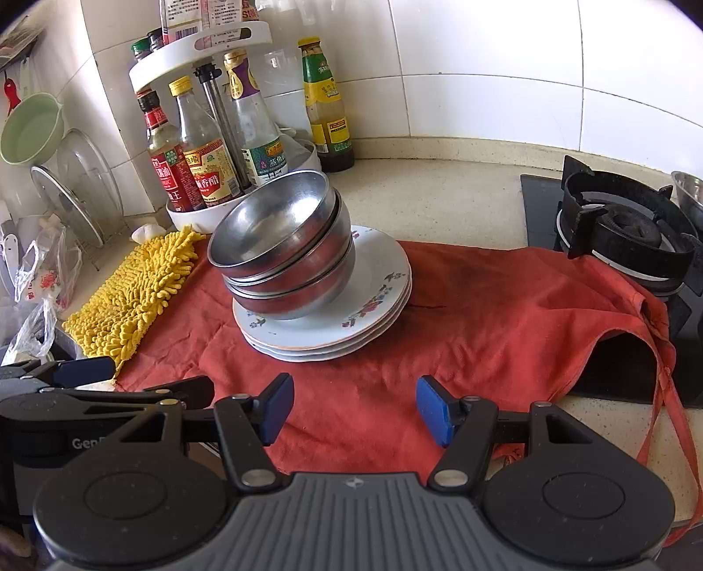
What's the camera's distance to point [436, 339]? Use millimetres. 273 millimeters
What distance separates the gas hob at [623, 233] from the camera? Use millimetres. 247 millimeters
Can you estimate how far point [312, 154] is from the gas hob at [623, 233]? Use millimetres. 471 millimeters
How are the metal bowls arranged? Nested in a tilted stack
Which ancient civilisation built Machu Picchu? The Inca
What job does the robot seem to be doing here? It seems to be handling or tidying dishes on a kitchen counter.
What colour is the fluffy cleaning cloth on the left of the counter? Yellow
